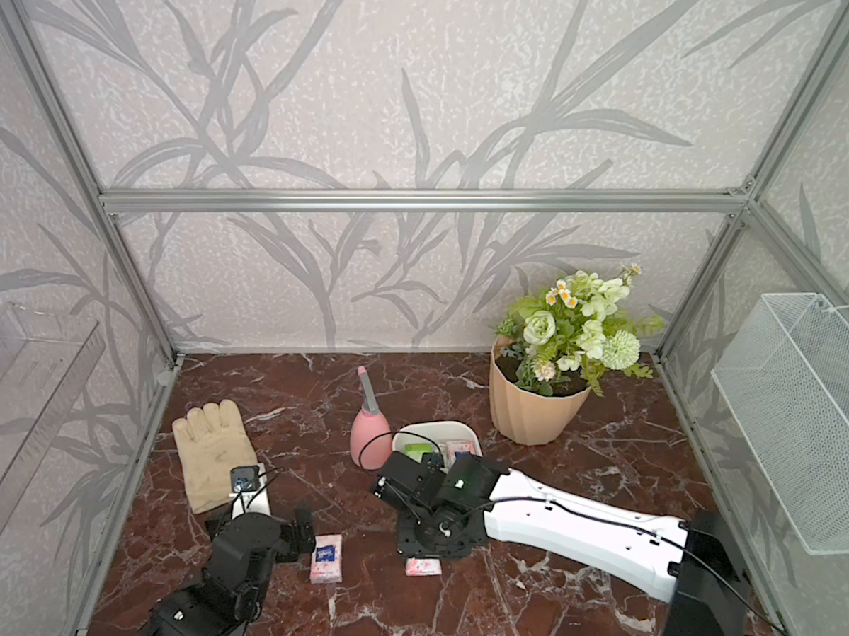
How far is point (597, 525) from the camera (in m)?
0.490
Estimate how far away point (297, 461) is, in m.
1.044
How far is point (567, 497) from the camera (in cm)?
51.9
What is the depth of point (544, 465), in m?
1.035
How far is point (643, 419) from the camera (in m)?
1.109
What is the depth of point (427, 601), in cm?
86.7
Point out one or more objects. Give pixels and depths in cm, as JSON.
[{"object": "beige pot with flowers", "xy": [537, 392], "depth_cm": 92.4}]
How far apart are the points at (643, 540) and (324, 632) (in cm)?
55.3
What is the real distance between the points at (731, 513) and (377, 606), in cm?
71.7
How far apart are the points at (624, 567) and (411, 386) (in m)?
0.734
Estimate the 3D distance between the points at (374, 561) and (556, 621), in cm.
31.3
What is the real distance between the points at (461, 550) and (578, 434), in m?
0.495
